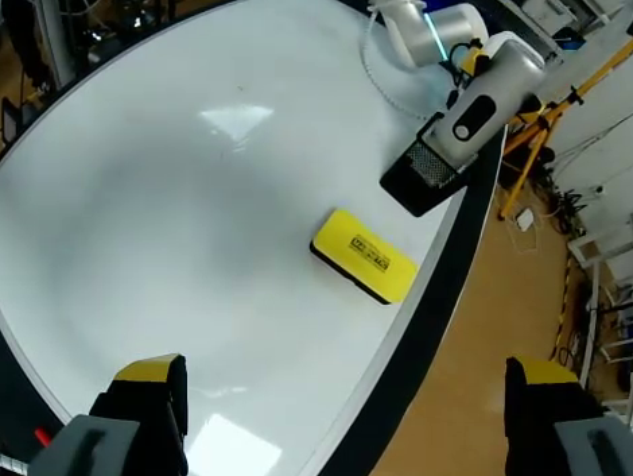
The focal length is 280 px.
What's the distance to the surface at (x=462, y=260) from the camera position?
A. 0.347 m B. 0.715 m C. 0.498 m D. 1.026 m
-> A.
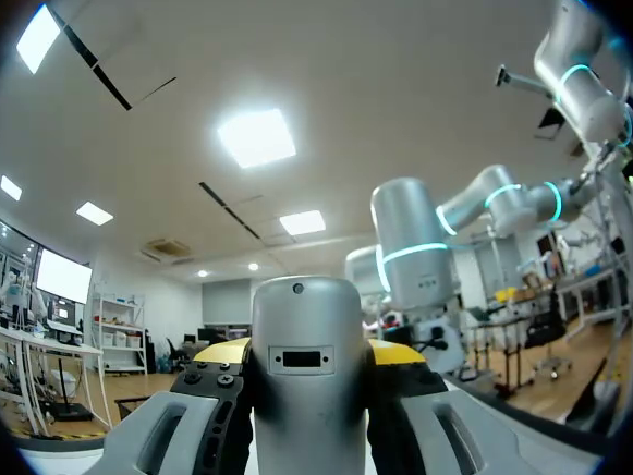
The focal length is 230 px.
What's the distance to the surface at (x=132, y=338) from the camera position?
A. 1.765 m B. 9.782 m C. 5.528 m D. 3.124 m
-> D.
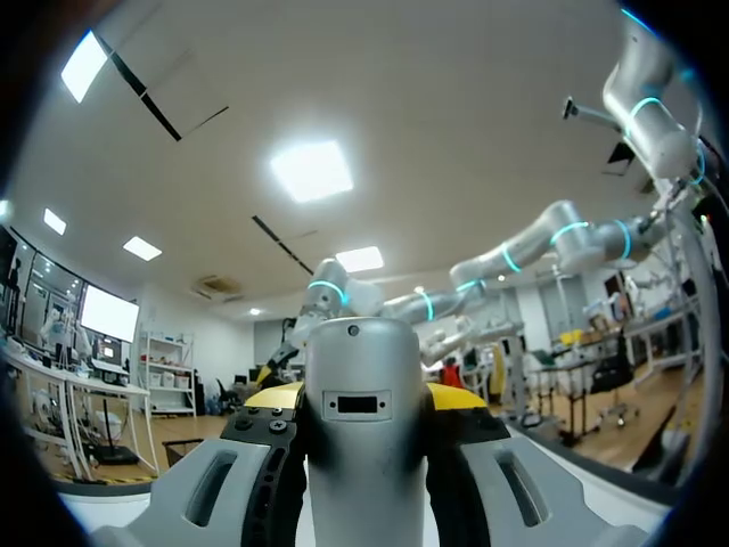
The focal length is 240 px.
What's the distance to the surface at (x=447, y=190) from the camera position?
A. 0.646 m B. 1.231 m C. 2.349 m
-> C.
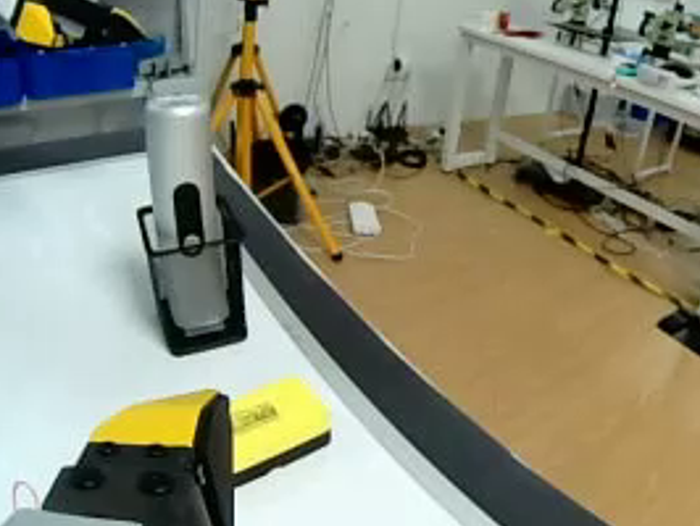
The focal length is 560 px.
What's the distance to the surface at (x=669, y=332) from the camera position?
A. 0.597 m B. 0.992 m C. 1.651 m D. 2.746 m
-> C.
